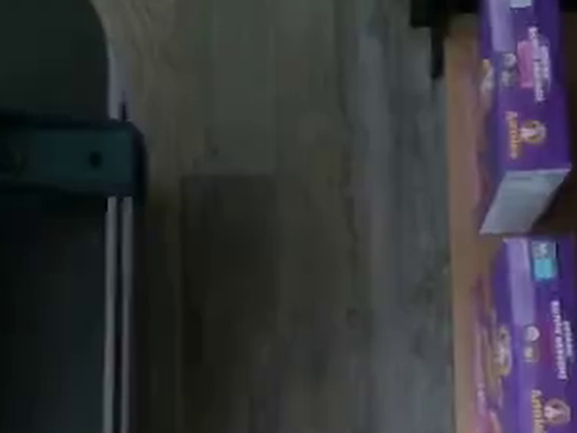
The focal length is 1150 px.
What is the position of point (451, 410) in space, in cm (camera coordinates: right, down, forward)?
(14.4, 17.1, 100.9)

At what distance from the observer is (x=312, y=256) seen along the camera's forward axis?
3.442 feet

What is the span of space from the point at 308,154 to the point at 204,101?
10.8 cm

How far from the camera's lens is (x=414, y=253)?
1.047 m

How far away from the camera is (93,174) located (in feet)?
2.251

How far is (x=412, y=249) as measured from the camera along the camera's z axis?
3.437ft

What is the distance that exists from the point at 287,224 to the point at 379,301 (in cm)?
11.0

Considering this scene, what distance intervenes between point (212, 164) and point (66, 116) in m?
0.396

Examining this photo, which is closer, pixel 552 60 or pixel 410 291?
pixel 552 60

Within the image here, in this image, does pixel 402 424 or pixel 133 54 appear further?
pixel 133 54

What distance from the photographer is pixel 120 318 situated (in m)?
0.722

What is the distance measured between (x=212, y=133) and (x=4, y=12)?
1.195ft

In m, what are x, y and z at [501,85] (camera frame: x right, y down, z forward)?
(0.142, -0.087, 0.777)

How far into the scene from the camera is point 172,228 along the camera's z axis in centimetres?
106.0

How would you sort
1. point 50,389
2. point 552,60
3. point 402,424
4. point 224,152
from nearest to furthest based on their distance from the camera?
point 50,389, point 552,60, point 402,424, point 224,152

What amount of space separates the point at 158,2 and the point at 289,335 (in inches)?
13.28

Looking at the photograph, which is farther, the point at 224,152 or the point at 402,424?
the point at 224,152

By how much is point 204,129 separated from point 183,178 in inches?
1.94

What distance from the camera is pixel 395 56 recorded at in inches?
43.11

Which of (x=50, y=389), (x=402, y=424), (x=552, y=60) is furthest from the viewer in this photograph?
(x=402, y=424)

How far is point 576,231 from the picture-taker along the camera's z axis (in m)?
0.969

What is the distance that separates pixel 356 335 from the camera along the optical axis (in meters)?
1.030

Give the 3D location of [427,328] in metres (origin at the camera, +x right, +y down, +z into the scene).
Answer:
(0.125, 0.099, 1.029)
